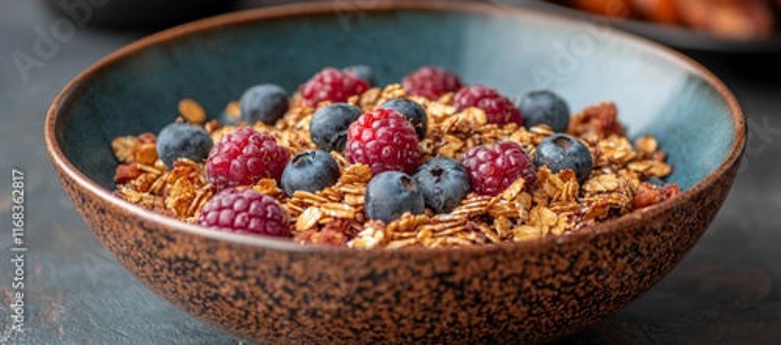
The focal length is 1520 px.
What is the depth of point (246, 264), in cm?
34.7
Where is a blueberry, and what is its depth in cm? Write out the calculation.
Pixel: (392, 197)
Endpoints: (364, 197), (422, 195)
Size in pixels = √((422 - 364)² + (197 - 195)²) = 58 px
Actual size ≈ 1.5 cm
Depth = focal length × actual size / size in pixels = 1520 × 1.5 / 58 = 39.3 cm
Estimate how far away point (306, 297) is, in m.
0.348
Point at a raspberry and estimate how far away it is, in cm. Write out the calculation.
Pixel: (246, 213)
Endpoints: (203, 206), (288, 220)
Size in pixels = √((288 - 203)² + (220 - 206)²) = 86 px
Actual size ≈ 2.1 cm
Depth = focal length × actual size / size in pixels = 1520 × 2.1 / 86 = 37.1 cm
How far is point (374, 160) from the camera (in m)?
0.401
